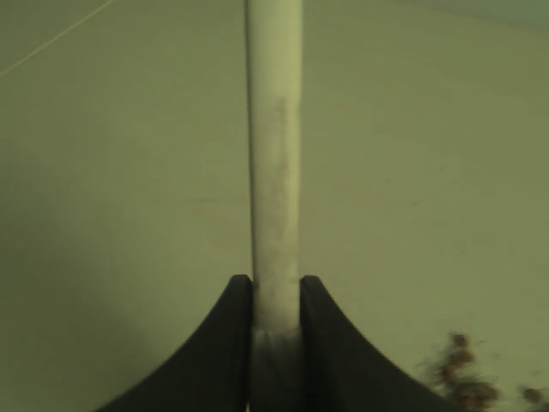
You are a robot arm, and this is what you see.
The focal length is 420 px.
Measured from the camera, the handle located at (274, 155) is 8.1 cm away.
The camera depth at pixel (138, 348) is 29.4 cm.
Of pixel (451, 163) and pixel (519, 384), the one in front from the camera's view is pixel (519, 384).
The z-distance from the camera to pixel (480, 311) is 27.3 cm.
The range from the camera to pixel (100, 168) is 40.8 cm.
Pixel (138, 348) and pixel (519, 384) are 23.9 cm apart.
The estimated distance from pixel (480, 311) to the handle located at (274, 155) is 24.8 cm.
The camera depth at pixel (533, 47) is 42.4 cm.
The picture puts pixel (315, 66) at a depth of 45.5 cm.
